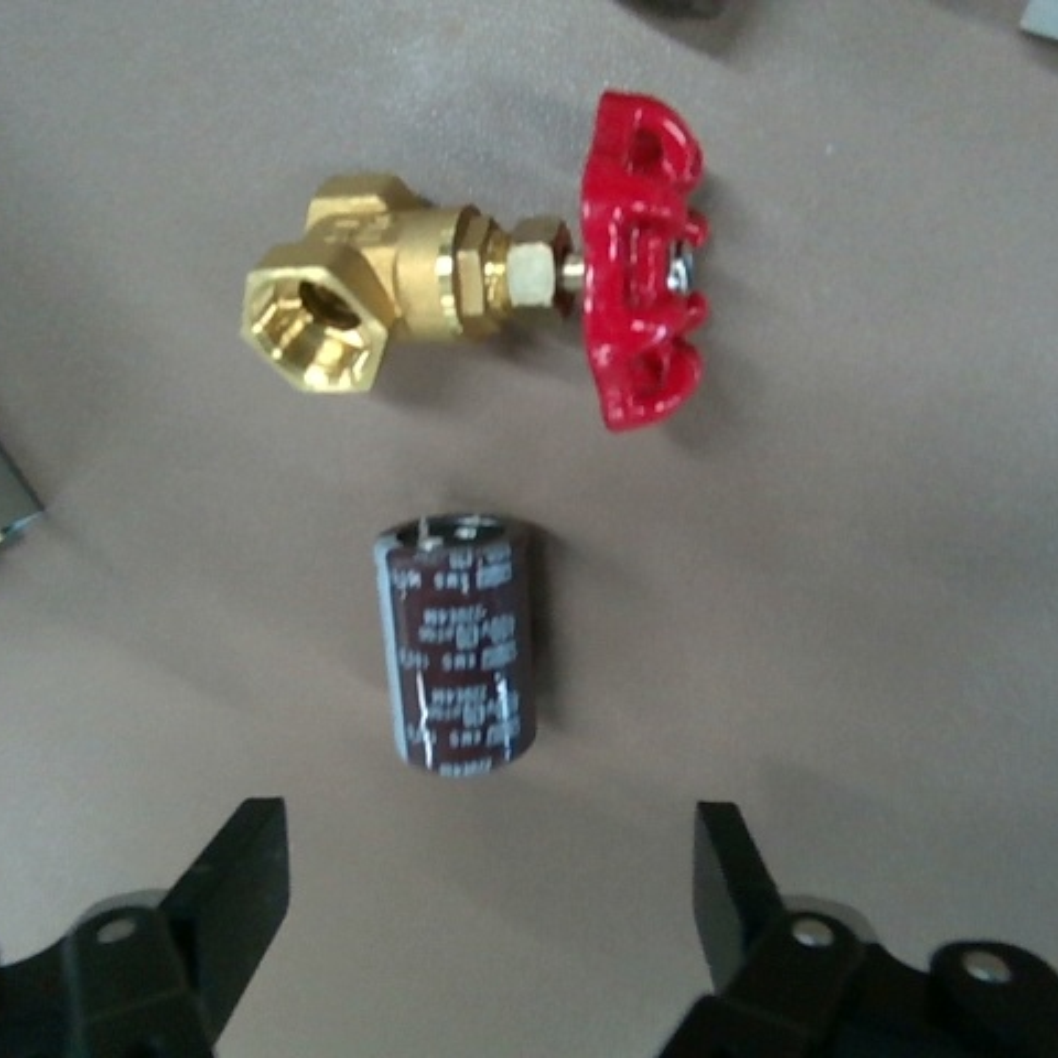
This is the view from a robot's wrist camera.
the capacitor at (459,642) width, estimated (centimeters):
2.9
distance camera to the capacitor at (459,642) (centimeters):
16.3
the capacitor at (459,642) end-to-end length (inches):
2.0
